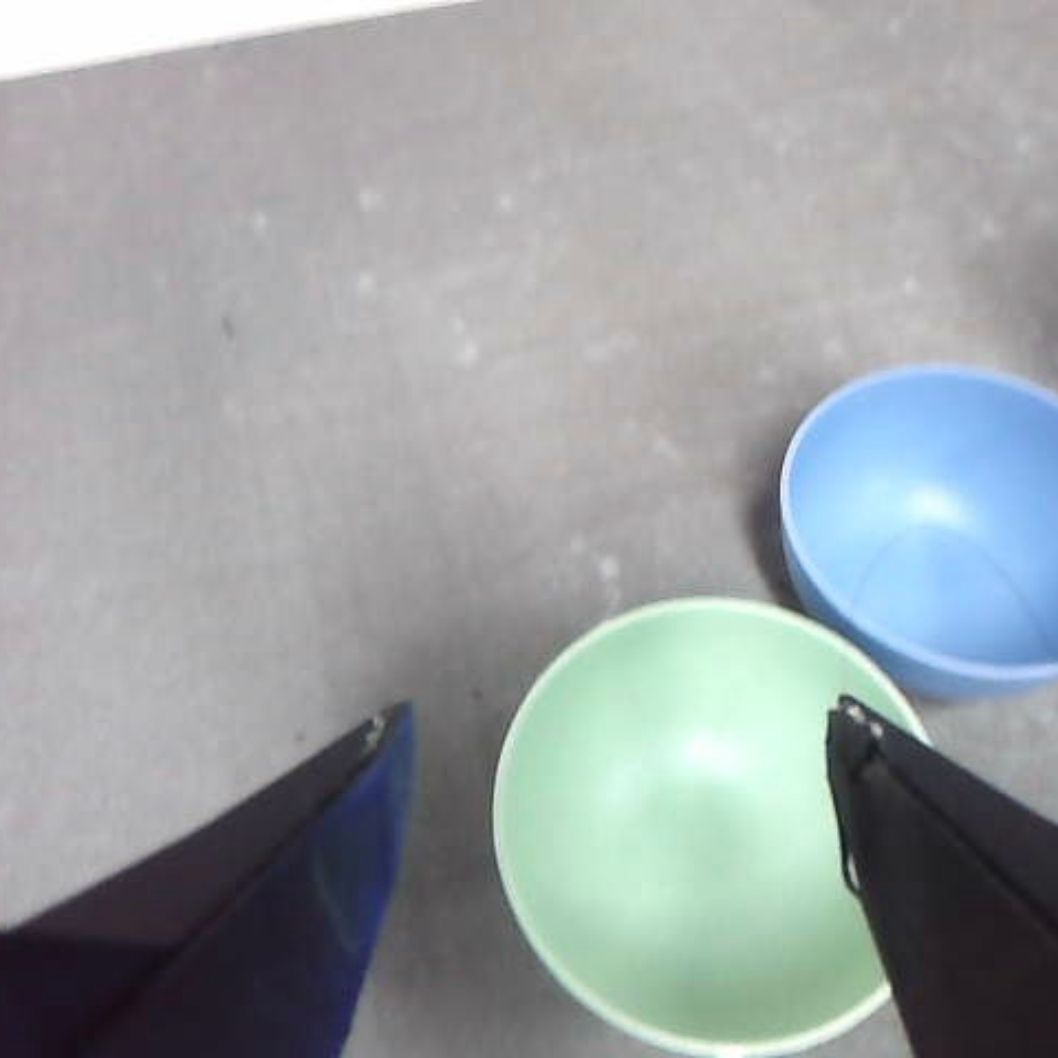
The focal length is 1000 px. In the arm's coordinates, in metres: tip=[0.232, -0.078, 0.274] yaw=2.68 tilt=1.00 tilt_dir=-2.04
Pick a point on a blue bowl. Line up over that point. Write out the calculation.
Blue bowl: at (975, 530)
Going straight down, the gripper lands at: (619, 1033)
Offset right in the image ~ 0.165 m
Offset up in the image ~ 0.219 m
Image right, in the arm's axes = (cos(yaw), sin(yaw)) = (cos(2.68), sin(2.68)) = (-0.895, 0.445)
Image up, in the arm's axes = (-sin(yaw), cos(yaw)) = (-0.445, -0.895)
Move = offset right * image right + offset up * image up = 0.165 * (-0.895, 0.445) + 0.219 * (-0.445, -0.895) = (-0.245, -0.123) m
New position = tip + move = (0.232, -0.078) + (-0.245, -0.123) = (-0.013, -0.201) m
Length of the move = sqrt((-0.245)**2 + (-0.123)**2) = 0.274 m
Lined up before moving (within 0.02 m)? 0.274 >= 0.02, so no
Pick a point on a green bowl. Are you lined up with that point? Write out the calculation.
Green bowl: at (662, 803)
Going straight down, the gripper lands at: (619, 1033)
Offset right in the image ~ 0.017 m
Offset up in the image ~ 0.092 m
Image right, in the arm's axes = (cos(yaw), sin(yaw)) = (cos(2.68), sin(2.68)) = (-0.895, 0.445)
Image up, in the arm's axes = (-sin(yaw), cos(yaw)) = (-0.445, -0.895)
Move = offset right * image right + offset up * image up = 0.017 * (-0.895, 0.445) + 0.092 * (-0.445, -0.895) = (-0.056, -0.075) m
New position = tip + move = (0.232, -0.078) + (-0.056, -0.075) = (0.176, -0.153) m
Length of the move = sqrt((-0.056)**2 + (-0.075)**2) = 0.094 m
Lined up (within 0.02 m)? 0.094 >= 0.02, so no
